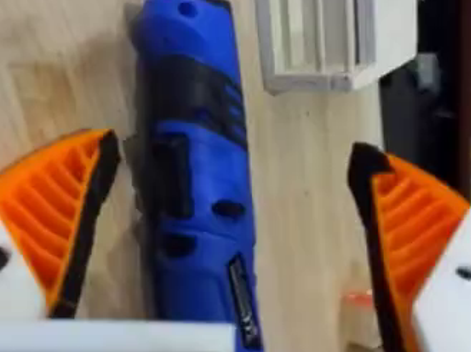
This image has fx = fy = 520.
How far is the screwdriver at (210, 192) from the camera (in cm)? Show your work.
Actual size ≈ 4.0 cm
Edges: (155, 197), (249, 189)
Size in pixels = √((249 − 155)² + (197 − 189)²) = 94 px
Depth = focal length × actual size ÷ size in pixels = 520 × 4.0 ÷ 94 = 22.1 cm
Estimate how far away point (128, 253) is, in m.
0.226
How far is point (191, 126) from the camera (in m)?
0.208
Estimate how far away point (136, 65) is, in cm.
22.2
